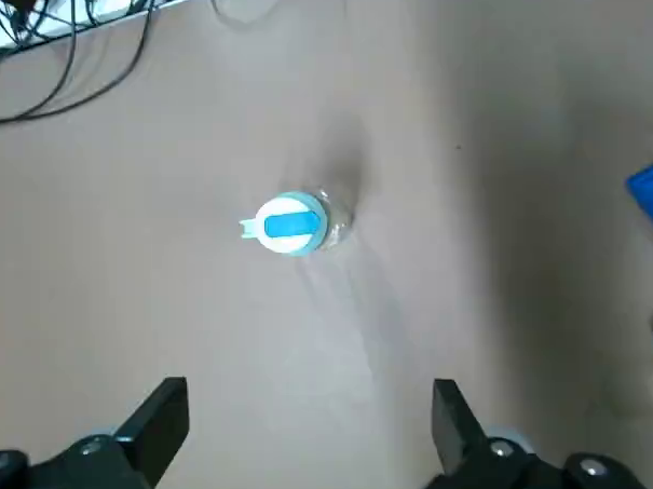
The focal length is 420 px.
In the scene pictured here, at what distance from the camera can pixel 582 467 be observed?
87 millimetres

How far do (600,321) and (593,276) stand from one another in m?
0.060

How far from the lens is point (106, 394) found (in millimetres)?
681

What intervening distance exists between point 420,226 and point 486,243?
0.298 ft

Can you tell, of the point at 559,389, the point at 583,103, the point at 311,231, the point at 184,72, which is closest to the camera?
the point at 311,231

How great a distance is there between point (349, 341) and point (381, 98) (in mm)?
342

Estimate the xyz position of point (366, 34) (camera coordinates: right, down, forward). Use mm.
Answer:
(54, -283, 563)

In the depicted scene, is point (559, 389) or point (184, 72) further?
point (184, 72)

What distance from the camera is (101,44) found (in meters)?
0.628

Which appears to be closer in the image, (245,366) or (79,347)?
(245,366)

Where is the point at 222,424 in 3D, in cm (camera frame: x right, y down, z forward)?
(-16.1, 28.1, 65.0)

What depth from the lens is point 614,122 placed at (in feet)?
1.706

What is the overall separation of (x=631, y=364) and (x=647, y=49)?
0.401m

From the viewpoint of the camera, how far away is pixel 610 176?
526mm

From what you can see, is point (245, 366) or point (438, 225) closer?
point (438, 225)

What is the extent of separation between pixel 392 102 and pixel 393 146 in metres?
0.059

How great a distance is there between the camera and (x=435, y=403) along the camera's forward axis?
131 mm

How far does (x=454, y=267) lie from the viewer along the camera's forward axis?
569mm

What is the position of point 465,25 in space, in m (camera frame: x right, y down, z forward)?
(0.181, -0.285, 0.541)

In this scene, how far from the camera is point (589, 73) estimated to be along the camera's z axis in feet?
1.707

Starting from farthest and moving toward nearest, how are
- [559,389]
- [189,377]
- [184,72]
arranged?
1. [189,377]
2. [184,72]
3. [559,389]

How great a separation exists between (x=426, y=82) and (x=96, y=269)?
568 millimetres

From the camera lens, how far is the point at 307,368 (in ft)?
2.029
